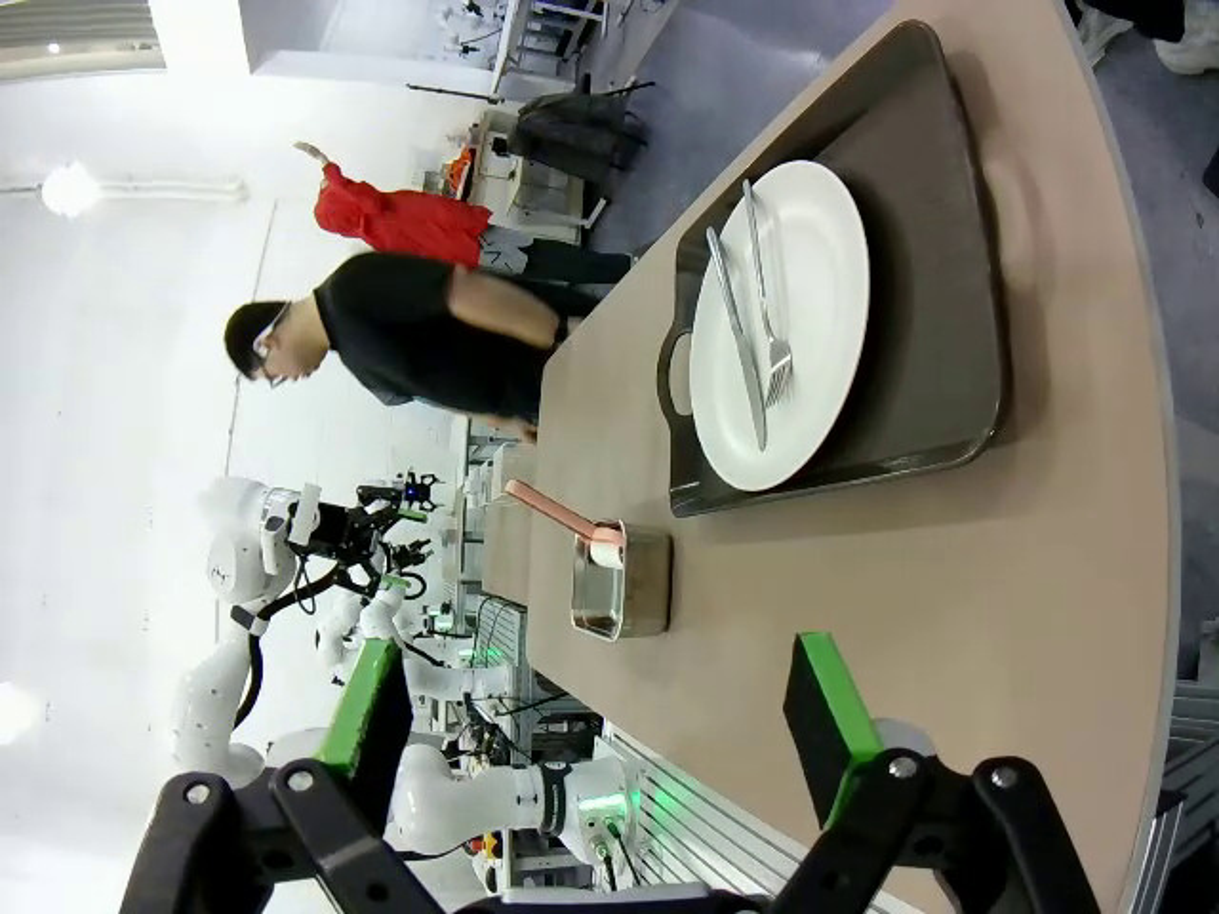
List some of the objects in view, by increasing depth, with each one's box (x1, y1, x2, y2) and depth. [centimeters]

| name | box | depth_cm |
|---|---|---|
| brown serving tray | [657, 21, 1009, 516] | 36.8 |
| white plate | [689, 162, 869, 491] | 47.8 |
| silver fork | [743, 179, 792, 407] | 51.5 |
| silver knife | [707, 227, 768, 451] | 54.3 |
| square metal container | [571, 522, 672, 642] | 83.2 |

